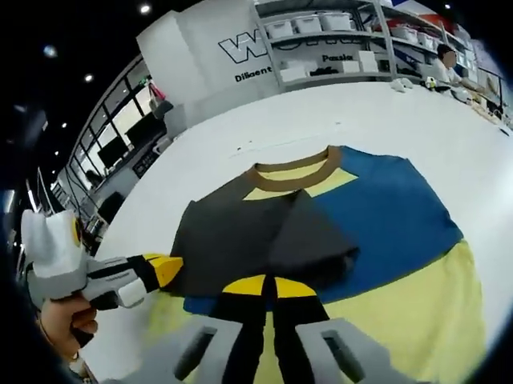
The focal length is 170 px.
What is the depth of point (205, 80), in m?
1.828
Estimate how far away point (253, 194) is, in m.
0.228
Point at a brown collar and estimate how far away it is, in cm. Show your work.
Location: (332, 155)
Endpoints: (253, 182), (340, 161)
Size in the image = sqrt((340 - 253)^2 + (182 - 161)^2) = 89 px
Physical size: about 12.5 cm
Depth = focal length * physical size / size in the image = 170 * 12.5 / 89 = 23.9 cm
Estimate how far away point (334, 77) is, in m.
1.403
